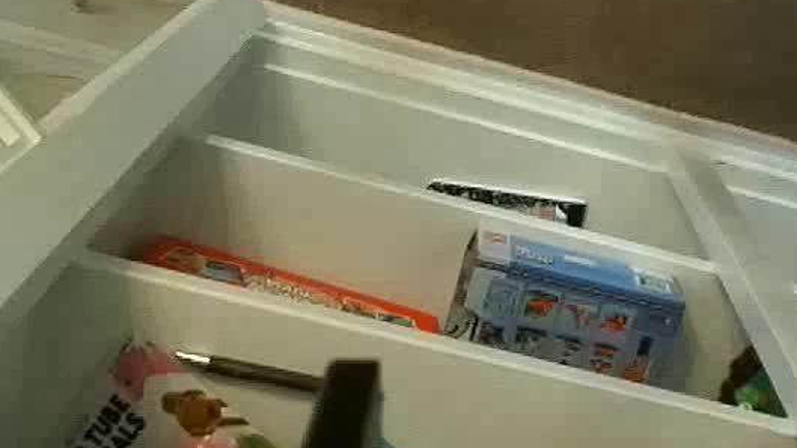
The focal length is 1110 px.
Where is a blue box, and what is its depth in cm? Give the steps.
Location: (559, 305)
Edges: (459, 278), (677, 334)
Size in the image = sqrt((677 - 459)^2 + (334 - 278)^2) = 225 px
Real size ≈ 19.8 cm
Distance = focal length * real size / size in the image = 1110 * 19.8 / 225 = 97.7 cm
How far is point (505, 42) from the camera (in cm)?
133.1
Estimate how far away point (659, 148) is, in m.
1.29
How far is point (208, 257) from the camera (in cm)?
99.8
